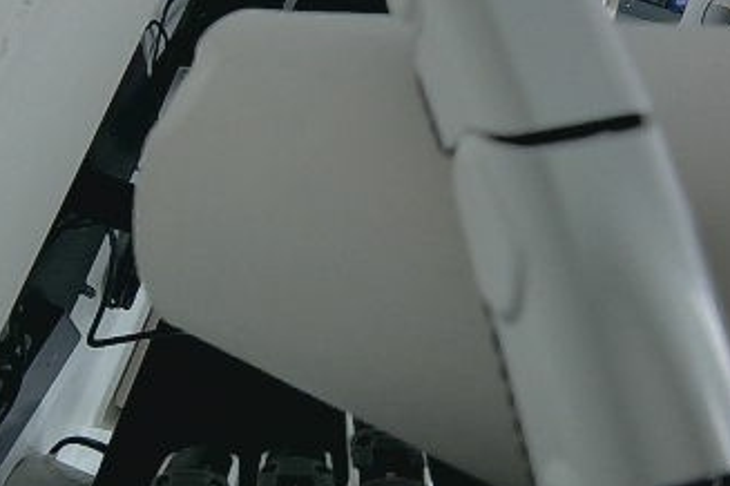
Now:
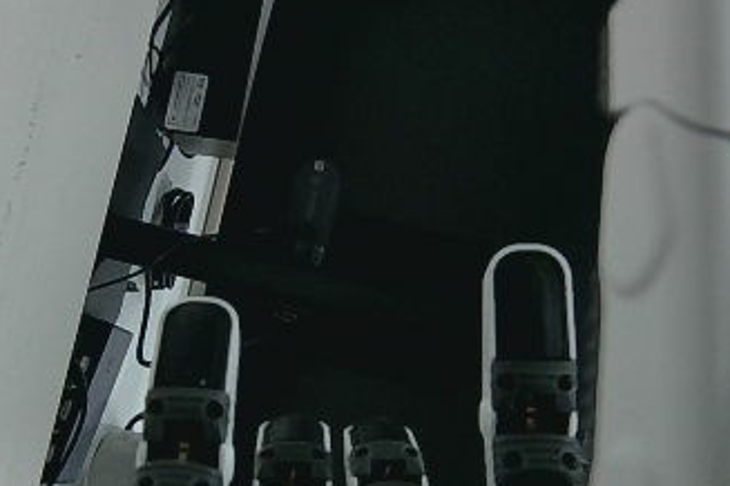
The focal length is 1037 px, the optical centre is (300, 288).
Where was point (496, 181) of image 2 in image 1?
hidden
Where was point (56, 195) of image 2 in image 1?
[53, 69]
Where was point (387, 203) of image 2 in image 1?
hidden
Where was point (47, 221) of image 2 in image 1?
[37, 94]
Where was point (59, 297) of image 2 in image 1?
[28, 196]
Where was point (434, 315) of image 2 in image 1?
hidden
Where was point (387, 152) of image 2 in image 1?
hidden
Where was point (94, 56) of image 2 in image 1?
out of view
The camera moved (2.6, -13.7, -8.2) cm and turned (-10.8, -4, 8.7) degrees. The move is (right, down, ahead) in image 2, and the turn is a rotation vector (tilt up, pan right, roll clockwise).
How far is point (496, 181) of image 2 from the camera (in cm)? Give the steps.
Match in image 1: hidden, so can't triangulate
Estimated depth ≈ 77.3 cm
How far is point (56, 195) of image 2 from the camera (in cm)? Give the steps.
Match in image 1: (53, 69)
Lens distortion: small
Corrected for the turn = (53, 69) rotated by (10.8, 4, -8.7) degrees = (70, -103)
Parallax in y = -103 - 195 = -298 px
Pixels from centre = -103 - 288 = -391 px
Depth = (focal length × move down - pixels from centre × move ahead) / parallax = (1037 × (-13.7) - (-391) × (-8.2)) / (-298) = (-14206.9 - 3206.2) / (-298) = -17413.1 / (-298) = 58.4 cm
